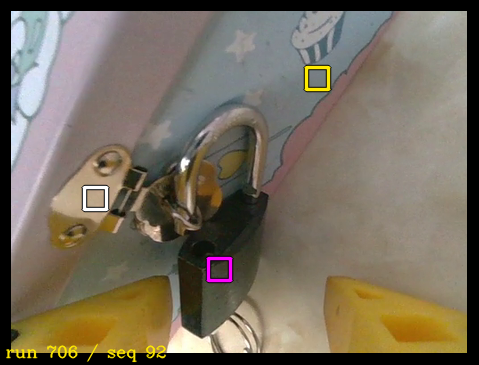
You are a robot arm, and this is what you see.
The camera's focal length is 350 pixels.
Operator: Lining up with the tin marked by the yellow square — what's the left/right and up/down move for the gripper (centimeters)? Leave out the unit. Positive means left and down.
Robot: (-1.8, -5.3)
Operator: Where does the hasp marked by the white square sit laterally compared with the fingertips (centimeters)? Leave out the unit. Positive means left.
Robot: 2.8
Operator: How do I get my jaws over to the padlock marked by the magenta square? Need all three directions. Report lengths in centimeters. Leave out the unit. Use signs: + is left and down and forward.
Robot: (0.7, -1.3, -0.4)
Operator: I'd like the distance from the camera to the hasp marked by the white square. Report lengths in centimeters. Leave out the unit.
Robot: 6.2
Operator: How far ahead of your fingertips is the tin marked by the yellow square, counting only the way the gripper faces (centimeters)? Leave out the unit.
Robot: 2.1
